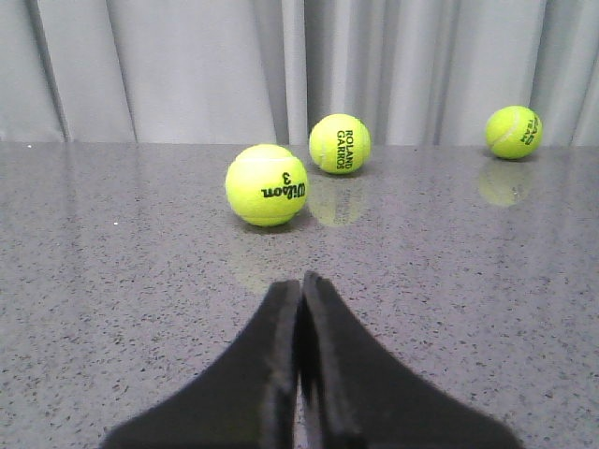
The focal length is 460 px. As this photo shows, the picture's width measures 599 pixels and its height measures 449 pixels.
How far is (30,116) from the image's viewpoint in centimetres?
61.9

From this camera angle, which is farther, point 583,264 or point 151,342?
point 583,264

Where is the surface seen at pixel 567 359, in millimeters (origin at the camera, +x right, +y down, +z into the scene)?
(132, 76, 230)

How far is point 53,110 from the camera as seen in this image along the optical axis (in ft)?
2.035

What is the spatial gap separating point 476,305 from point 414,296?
36 millimetres

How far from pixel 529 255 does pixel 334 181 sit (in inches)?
8.19

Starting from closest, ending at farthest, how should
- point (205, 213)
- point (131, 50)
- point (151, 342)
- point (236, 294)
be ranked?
point (151, 342) → point (236, 294) → point (205, 213) → point (131, 50)

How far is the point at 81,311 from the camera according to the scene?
0.879 feet

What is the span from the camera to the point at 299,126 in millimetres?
618

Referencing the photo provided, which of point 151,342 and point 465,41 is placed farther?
point 465,41

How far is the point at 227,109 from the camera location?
0.609 metres

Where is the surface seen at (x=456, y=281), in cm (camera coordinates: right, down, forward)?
(10.1, 4.9, 30.1)

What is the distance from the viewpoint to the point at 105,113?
0.616m

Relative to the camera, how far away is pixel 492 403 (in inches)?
7.98

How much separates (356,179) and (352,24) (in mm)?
204

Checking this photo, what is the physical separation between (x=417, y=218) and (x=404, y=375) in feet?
1.121

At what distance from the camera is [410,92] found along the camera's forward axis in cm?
60.2

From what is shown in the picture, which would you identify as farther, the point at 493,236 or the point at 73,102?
the point at 73,102

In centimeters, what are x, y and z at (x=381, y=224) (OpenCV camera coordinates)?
(6.8, 1.6, 38.3)

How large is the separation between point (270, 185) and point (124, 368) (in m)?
0.165

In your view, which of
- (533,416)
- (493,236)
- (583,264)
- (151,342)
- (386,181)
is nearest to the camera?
(533,416)

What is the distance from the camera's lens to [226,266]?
317 millimetres

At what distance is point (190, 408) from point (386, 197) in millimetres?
396
